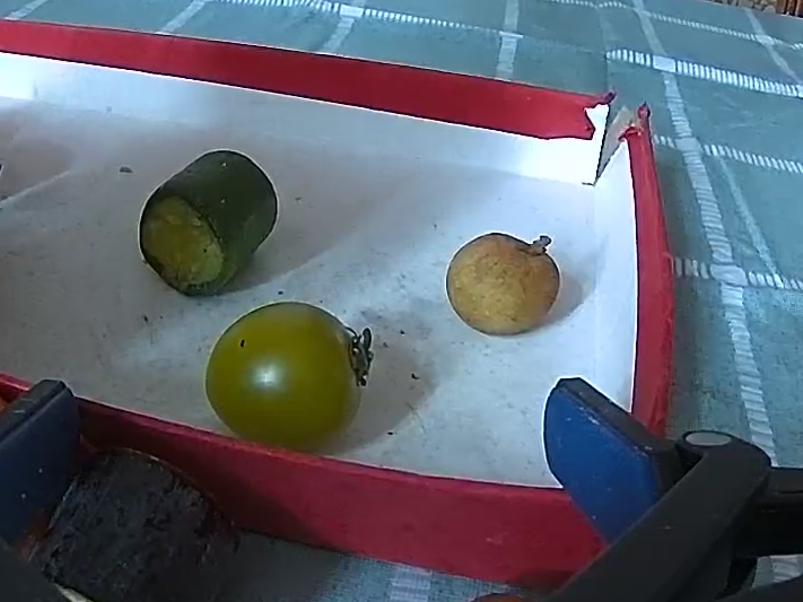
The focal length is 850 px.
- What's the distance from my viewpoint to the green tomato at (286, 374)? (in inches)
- About 6.9 inches.
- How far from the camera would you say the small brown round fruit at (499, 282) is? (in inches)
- About 8.6 inches.
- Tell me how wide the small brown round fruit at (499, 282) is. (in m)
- About 0.031 metres.
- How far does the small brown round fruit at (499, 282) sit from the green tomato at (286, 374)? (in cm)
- About 7.0 centimetres.
